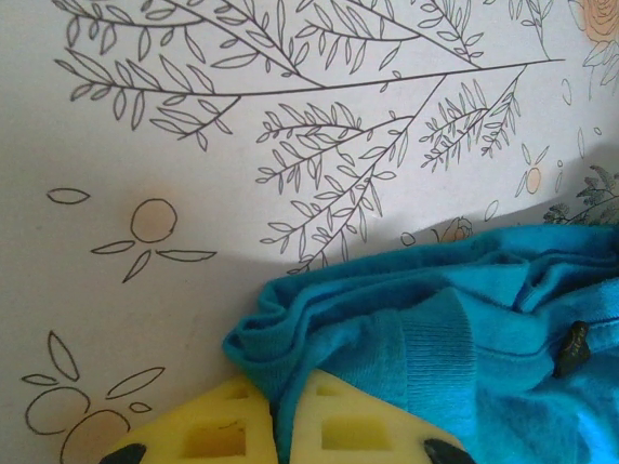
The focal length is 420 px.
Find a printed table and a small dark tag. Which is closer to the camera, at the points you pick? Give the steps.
Printed table: at (143, 110), depth: about 7.1 cm
Small dark tag: at (573, 348), depth: about 13.1 cm
Depths: 7.1 < 13.1
Closer: printed table
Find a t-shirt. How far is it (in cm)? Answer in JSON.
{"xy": [468, 348], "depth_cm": 9.3}
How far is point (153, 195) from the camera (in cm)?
7.5
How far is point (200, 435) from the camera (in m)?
0.071
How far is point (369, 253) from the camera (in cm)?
10.7
